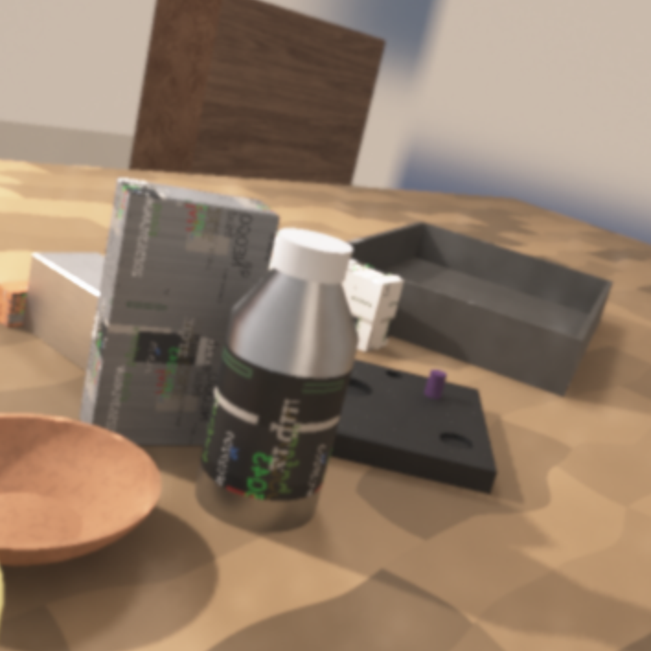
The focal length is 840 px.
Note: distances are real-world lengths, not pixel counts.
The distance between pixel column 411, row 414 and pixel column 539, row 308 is 40 centimetres.
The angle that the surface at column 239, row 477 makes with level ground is 90°.
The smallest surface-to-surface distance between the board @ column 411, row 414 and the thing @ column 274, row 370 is 3 centimetres.
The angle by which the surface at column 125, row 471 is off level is 50°.
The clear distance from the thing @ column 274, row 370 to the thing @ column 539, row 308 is 26 centimetres.
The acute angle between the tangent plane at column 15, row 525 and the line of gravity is 90°.
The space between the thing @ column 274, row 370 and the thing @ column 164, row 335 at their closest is 2 centimetres.
